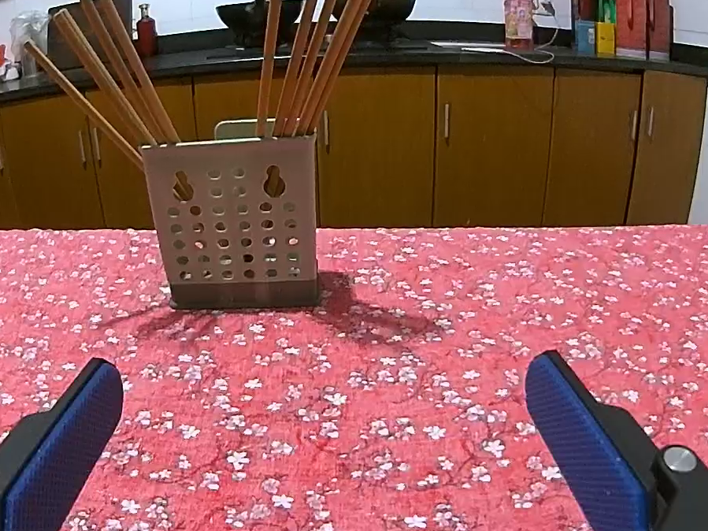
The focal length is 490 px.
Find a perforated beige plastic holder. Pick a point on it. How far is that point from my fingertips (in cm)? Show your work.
Where the fingertips would meet: pixel (329, 353), depth ~ 12.9 cm
Perforated beige plastic holder: pixel (236, 203), depth ~ 35.9 cm
Forward = object depth - fingertip depth = 35.9 - 12.9 = 23.0 cm
Right of the fingertips ~ -6.7 cm
Down from the fingertips ~ -4.8 cm
Distance = sqrt(forward**2 + right**2 + down**2) = sqrt(23.0**2 + (-6.7)**2 + (-4.8)**2) = 24.4 cm
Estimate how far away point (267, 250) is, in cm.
37.7
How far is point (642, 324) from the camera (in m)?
0.336
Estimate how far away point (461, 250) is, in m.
0.482
